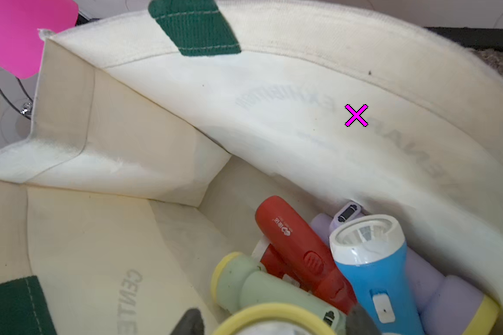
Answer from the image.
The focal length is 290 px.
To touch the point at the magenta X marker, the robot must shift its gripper 4.2 centimetres to the right, 3.7 centimetres up and 8.6 centimetres forward.
